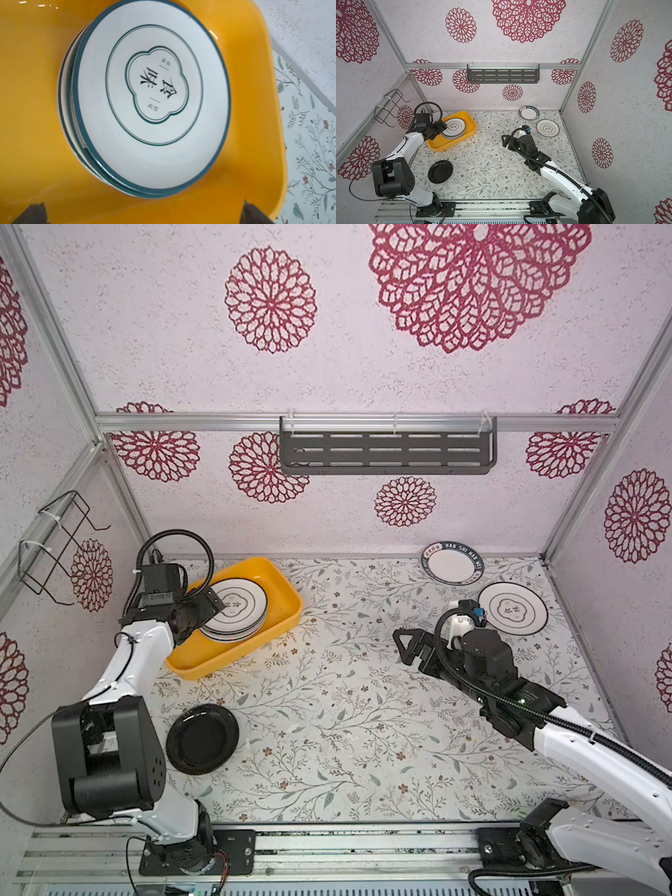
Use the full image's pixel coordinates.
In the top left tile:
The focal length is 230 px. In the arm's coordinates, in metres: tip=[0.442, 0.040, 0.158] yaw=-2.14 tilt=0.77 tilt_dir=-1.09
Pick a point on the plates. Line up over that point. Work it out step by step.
Plates: at (153, 97)
Where the gripper would land: (75, 169)
Error right in the picture ≈ 0.066 m
Error up in the picture ≈ 0.066 m
Picture right, in the arm's axes = (cos(yaw), sin(yaw)) = (cos(-2.14), sin(-2.14)) = (-0.539, -0.842)
Picture up, in the arm's axes = (-sin(yaw), cos(yaw)) = (0.842, -0.539)
Move = error right × picture right + error up × picture up = 0.066 × (-0.539, -0.842) + 0.066 × (0.842, -0.539) = (0.020, -0.091) m
Target = tip + move = (0.442, 0.040) + (0.020, -0.091) = (0.462, -0.051) m
Length of the move = √(0.020² + (-0.091)²) = 0.093 m
Lined up to begin with (within 0.02 m)? 0.093 ≥ 0.02, so no
